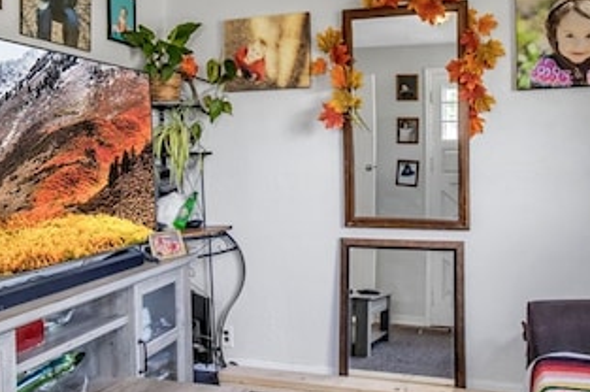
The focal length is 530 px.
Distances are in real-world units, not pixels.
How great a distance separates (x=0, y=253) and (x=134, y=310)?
1.85 ft

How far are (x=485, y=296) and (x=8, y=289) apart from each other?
204cm

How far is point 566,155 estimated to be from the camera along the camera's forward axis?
2.44m

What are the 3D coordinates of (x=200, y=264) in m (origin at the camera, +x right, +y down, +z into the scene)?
(-0.54, 0.39, 3.13)

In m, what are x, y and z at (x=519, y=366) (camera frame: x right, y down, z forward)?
(1.10, 0.83, 2.57)

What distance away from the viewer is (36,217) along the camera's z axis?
1905 mm

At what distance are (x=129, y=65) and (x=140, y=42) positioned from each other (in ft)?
0.81

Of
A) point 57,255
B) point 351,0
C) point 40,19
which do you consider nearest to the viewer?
point 57,255

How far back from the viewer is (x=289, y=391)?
2738 millimetres

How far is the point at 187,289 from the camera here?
2.52 m

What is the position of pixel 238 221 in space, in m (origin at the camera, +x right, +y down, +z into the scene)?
(-0.31, 0.14, 3.03)

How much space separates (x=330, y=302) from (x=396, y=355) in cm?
43

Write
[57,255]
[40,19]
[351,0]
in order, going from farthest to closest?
[351,0], [40,19], [57,255]

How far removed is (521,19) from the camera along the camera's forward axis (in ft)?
8.01

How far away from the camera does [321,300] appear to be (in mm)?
2882

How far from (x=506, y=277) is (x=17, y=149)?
217cm

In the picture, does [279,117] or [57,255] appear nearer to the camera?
[57,255]

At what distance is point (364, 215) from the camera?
2.77 m

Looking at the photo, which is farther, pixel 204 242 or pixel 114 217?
pixel 204 242

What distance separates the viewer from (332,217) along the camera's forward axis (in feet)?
9.30

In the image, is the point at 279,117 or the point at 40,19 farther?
the point at 279,117

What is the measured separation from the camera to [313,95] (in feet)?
9.28

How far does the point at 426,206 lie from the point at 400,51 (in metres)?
0.80
